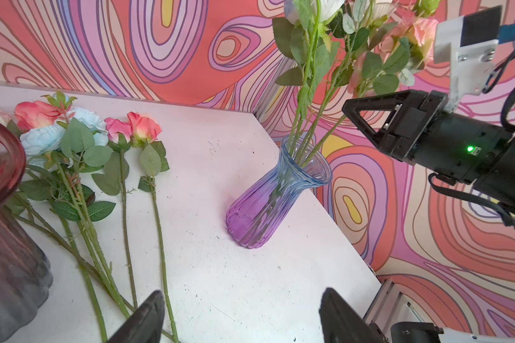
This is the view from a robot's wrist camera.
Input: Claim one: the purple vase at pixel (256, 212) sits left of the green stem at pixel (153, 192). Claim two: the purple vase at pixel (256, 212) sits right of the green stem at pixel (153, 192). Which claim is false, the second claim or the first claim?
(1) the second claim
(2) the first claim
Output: (2)
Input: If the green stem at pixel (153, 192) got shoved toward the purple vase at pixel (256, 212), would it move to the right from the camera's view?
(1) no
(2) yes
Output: (2)
